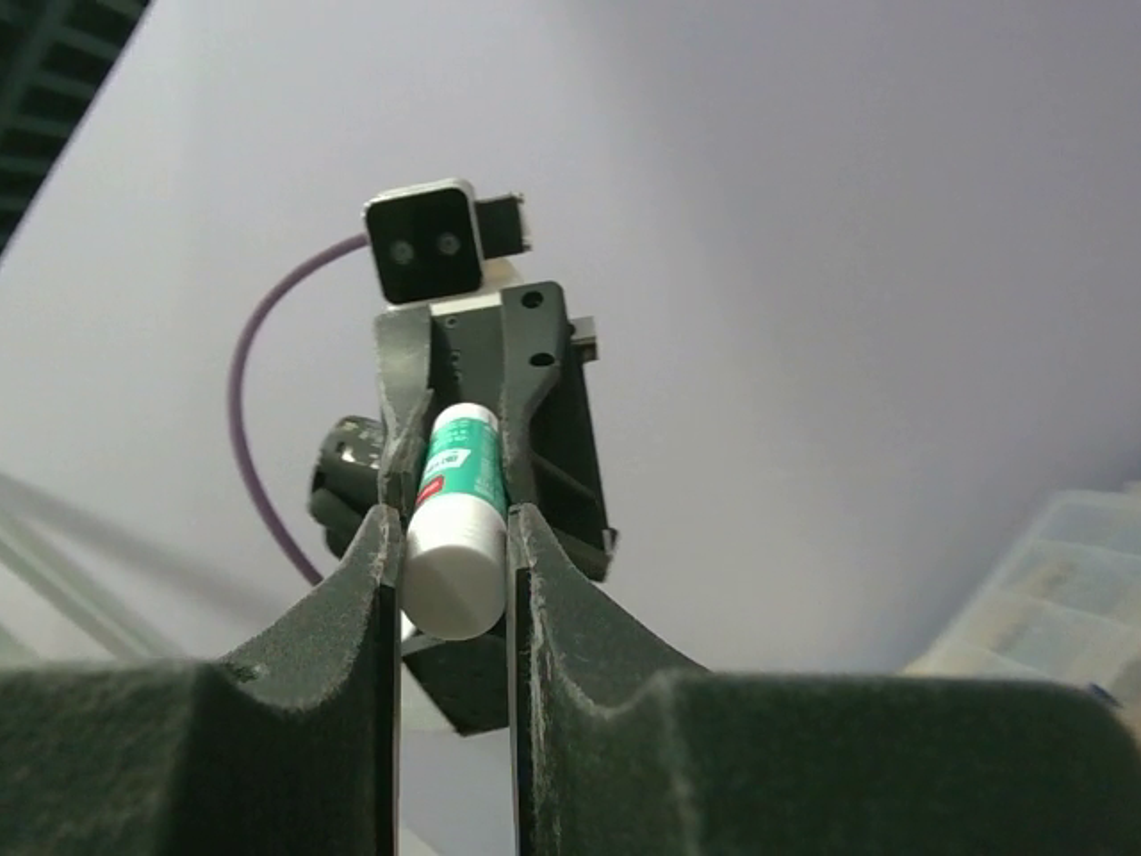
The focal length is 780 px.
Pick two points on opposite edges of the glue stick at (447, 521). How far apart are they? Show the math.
Real size ≈ 1.8 cm
Edges: (410, 521), (505, 521)
Apparent size = 505 - 410 = 95 px
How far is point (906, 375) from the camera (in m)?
0.669
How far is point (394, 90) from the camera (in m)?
0.692
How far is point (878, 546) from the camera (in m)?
0.712
